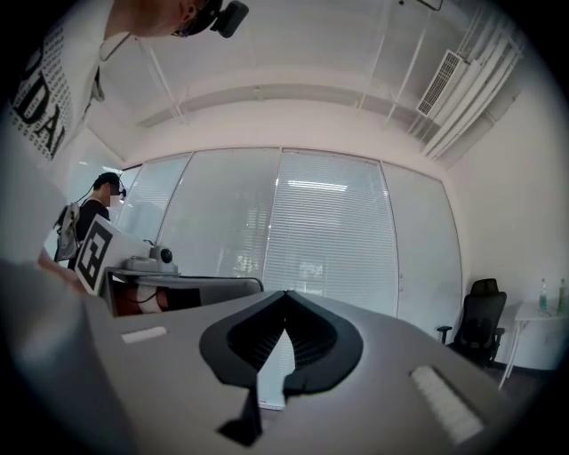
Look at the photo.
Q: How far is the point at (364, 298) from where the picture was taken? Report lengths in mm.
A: around 798 mm
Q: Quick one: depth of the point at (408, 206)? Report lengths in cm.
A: around 100.5 cm
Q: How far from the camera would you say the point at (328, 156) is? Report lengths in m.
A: around 1.175 m
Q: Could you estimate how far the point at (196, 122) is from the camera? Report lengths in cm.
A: around 145.3 cm
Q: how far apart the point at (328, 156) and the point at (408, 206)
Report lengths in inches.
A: around 35.8 in
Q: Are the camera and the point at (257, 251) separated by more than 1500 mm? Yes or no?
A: no
